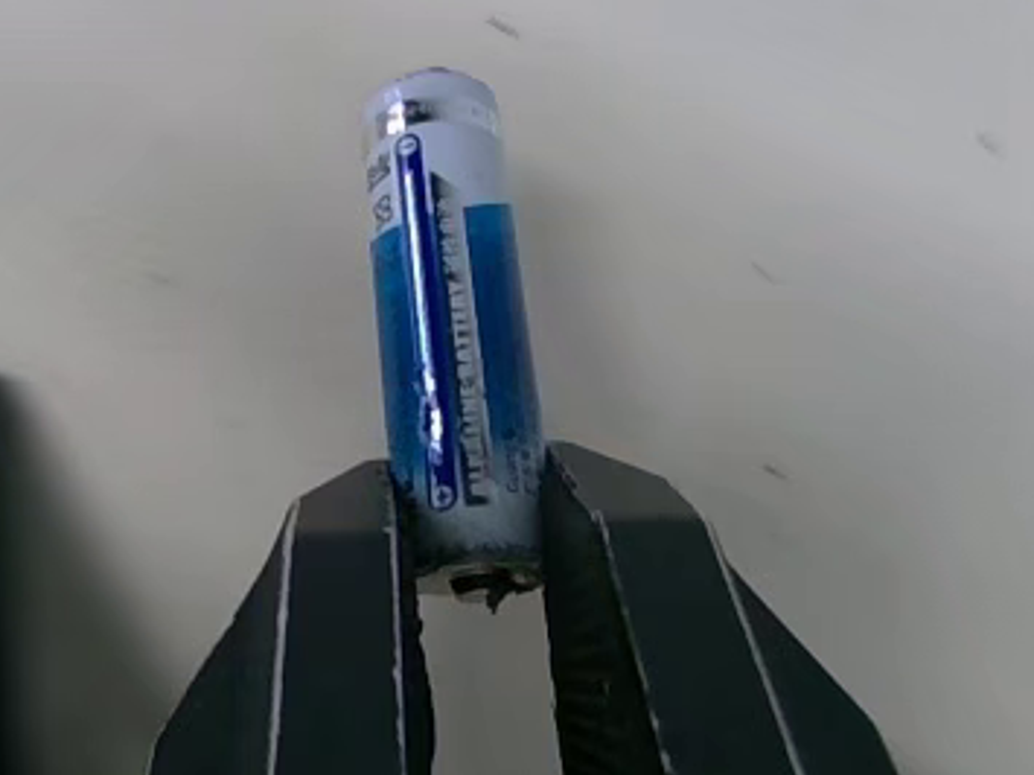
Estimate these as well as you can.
Side to side, the width of the battery at (450, 289) is about 0.5 inches.
From the viewpoint of this photo, the battery at (450, 289) is 4.0 inches away.
